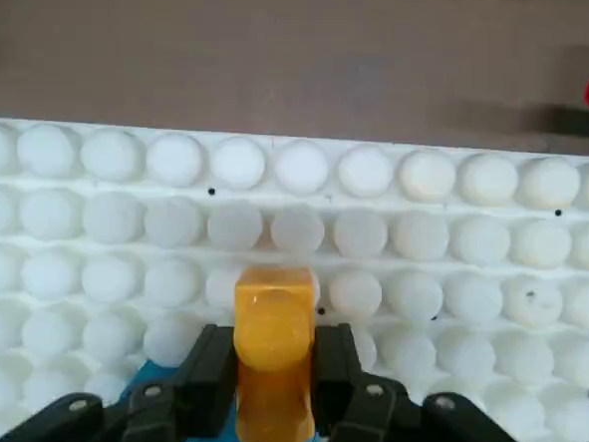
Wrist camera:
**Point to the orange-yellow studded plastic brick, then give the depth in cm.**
272,351, 12.0 centimetres

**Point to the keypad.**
Not visible

